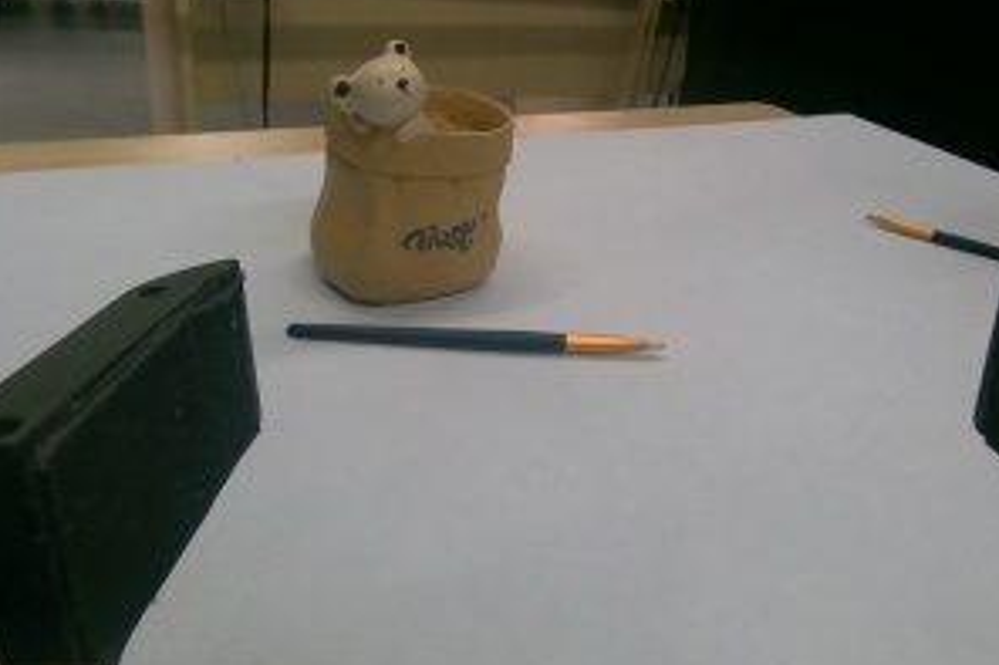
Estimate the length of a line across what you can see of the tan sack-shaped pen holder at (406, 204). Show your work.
Physical size ≈ 7.1 cm
Edge pixels: (326, 185), (497, 205)
Apparent size = √((497 - 326)² + (205 - 185)²) = 172 px
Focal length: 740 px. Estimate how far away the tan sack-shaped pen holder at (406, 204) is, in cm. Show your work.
Depth = focal length · physical size / apparent size = 740 · 7.1 / 172 = 30.5 cm
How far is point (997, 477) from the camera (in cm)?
27.4
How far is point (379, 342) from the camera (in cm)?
29.0
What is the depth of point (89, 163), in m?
0.435
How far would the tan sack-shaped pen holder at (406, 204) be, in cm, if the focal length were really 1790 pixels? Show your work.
Depth = focal length · physical size / apparent size = 1790 · 7.1 / 172 = 73.9 cm
